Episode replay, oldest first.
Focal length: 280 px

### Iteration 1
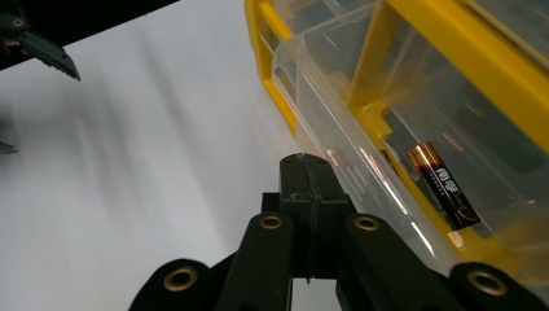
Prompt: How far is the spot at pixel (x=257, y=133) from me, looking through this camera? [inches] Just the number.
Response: 12.7

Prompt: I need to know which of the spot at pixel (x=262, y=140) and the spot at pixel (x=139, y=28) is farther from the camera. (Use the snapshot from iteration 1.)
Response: spot at pixel (x=139, y=28)

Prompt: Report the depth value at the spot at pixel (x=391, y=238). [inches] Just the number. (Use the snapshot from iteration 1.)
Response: 2.6


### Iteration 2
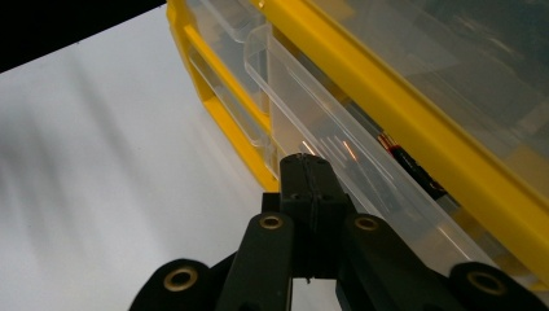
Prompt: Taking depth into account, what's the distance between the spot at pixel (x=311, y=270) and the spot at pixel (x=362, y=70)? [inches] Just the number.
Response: 2.4

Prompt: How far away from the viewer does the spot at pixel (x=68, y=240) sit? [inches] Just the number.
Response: 10.8

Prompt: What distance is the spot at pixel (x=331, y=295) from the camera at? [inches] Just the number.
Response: 9.8

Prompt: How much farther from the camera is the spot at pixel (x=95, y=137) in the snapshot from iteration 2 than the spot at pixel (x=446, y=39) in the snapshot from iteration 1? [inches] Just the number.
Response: 9.0

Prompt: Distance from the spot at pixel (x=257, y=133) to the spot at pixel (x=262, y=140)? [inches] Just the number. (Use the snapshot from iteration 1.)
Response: 0.4

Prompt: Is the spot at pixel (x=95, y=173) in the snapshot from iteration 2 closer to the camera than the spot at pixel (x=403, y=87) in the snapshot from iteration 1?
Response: No

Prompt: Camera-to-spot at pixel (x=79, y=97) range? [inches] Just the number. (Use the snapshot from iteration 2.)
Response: 13.7

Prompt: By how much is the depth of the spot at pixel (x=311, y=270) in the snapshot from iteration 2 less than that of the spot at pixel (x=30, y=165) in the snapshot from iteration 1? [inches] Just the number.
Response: 9.3

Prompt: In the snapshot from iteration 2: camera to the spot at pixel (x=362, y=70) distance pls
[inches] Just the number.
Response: 3.3

